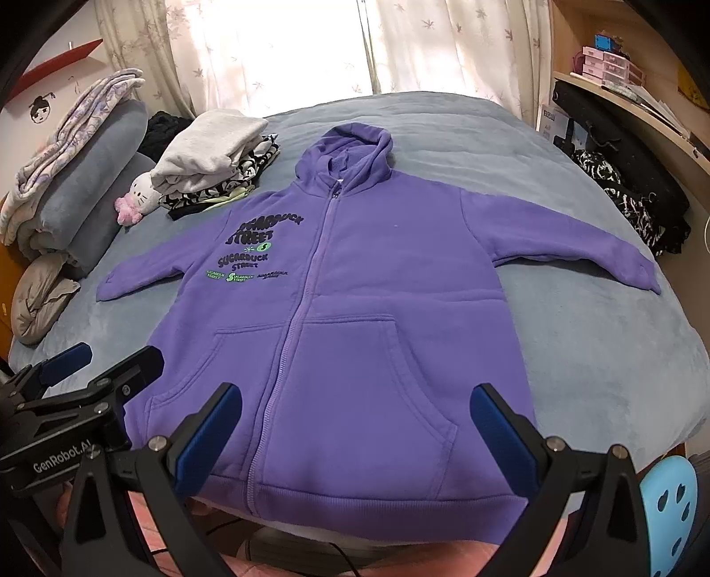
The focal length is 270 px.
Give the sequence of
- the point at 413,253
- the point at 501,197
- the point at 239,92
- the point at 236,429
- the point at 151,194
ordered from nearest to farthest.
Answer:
the point at 236,429 < the point at 413,253 < the point at 501,197 < the point at 151,194 < the point at 239,92

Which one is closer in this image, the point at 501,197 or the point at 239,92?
the point at 501,197

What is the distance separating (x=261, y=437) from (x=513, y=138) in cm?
92.2

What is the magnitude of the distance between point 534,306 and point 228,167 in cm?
63.1

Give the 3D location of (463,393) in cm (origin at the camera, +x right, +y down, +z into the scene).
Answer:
(9.8, 8.1, 22.4)

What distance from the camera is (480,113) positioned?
29.34 inches

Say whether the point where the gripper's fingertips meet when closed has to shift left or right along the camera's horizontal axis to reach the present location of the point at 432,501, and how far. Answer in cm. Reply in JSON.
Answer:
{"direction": "right", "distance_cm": 5.9}

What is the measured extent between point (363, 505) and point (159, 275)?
500 mm

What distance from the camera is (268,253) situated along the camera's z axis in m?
0.410

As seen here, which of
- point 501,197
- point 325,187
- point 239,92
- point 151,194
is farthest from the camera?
point 239,92

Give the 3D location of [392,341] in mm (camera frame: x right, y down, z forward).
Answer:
(37, 38, 276)

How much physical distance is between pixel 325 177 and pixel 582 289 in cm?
49.6

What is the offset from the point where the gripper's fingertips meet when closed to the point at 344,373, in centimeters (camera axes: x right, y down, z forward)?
(-1.3, 3.0, 13.1)

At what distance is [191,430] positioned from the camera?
0.071 metres

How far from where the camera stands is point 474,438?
0.633 ft

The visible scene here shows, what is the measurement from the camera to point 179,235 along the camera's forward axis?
1.752ft

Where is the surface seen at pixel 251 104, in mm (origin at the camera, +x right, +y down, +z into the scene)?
(-556, -1064, 1072)

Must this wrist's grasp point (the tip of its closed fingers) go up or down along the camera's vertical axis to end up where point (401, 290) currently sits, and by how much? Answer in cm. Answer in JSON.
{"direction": "up", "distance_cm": 5.4}

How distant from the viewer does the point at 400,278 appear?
13.21 inches

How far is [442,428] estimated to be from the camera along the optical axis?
20.7cm

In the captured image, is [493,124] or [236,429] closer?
[236,429]

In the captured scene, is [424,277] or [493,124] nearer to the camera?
[424,277]

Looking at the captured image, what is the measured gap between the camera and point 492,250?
338 mm

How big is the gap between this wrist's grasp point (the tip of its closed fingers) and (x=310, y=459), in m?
0.124

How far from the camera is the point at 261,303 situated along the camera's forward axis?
0.346 meters

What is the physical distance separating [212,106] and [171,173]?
1008 mm

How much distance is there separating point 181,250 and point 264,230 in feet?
0.655
